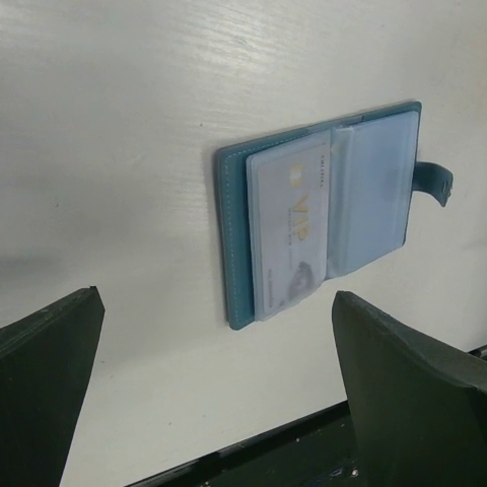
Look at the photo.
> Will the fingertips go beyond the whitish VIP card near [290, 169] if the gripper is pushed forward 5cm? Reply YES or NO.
NO
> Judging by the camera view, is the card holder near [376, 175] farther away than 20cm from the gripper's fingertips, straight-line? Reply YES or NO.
NO
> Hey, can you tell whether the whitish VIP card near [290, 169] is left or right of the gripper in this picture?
right
